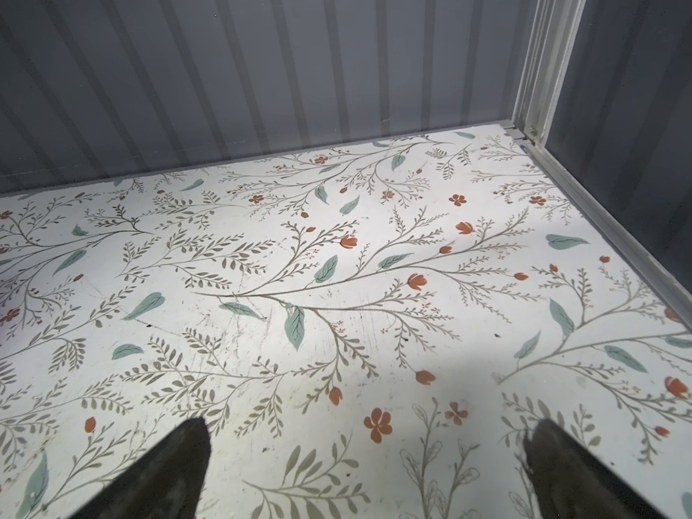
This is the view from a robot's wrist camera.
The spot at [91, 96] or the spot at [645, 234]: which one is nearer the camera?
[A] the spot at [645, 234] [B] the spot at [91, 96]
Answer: [A] the spot at [645, 234]
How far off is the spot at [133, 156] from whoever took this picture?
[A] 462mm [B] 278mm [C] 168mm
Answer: [A] 462mm
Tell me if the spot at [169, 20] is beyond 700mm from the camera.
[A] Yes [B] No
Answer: [B] No
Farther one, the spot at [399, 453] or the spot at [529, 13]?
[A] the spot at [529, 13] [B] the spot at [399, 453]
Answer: [A] the spot at [529, 13]
